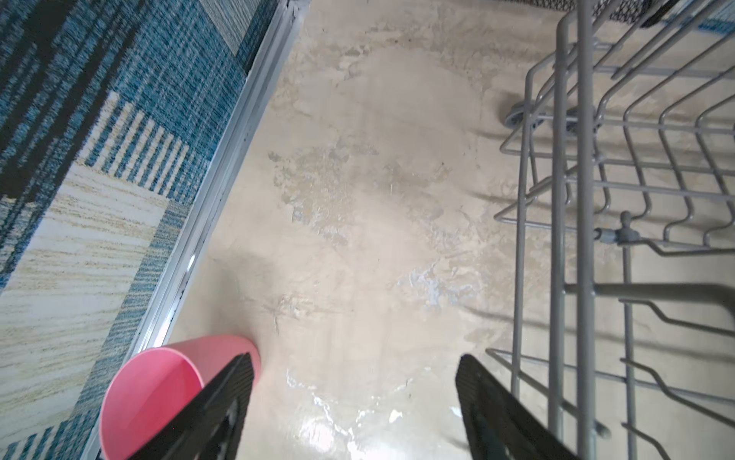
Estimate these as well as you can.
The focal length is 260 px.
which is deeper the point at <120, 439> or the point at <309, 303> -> The point at <309, 303>.
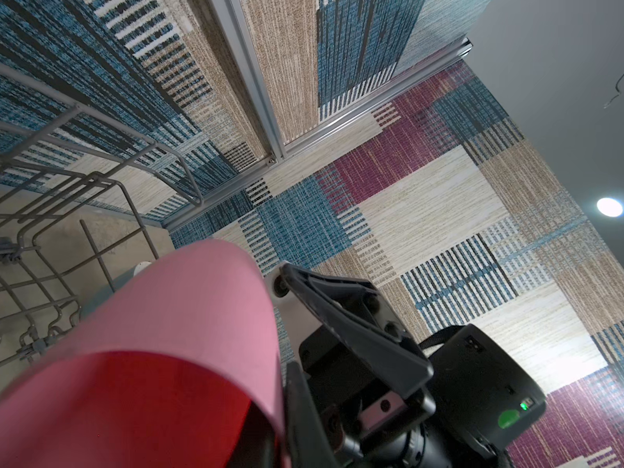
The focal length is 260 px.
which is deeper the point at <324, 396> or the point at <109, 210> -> The point at <109, 210>.
